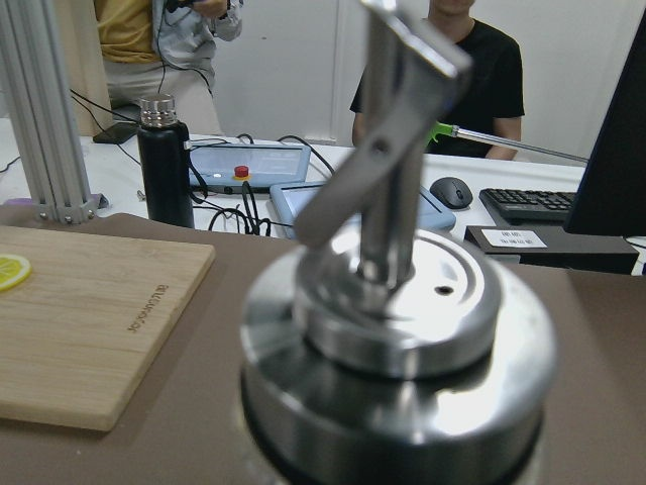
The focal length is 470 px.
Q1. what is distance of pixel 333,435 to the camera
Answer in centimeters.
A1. 13

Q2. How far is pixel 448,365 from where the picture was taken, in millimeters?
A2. 140

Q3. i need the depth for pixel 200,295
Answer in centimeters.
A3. 47

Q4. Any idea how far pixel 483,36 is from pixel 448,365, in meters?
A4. 1.44

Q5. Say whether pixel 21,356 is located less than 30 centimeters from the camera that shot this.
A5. no

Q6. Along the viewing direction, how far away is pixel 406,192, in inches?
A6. 6

